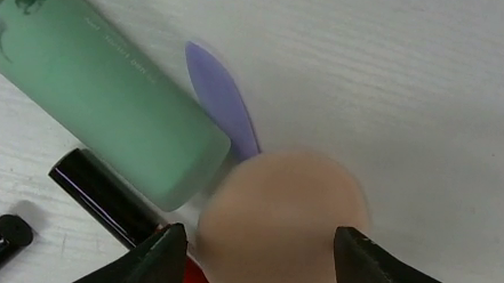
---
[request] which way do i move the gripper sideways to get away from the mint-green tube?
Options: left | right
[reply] right
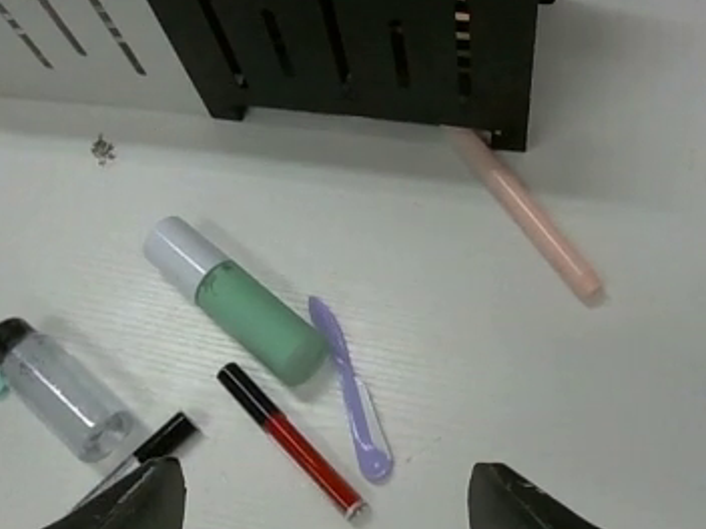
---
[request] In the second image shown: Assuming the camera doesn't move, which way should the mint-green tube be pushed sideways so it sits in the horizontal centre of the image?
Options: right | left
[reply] right
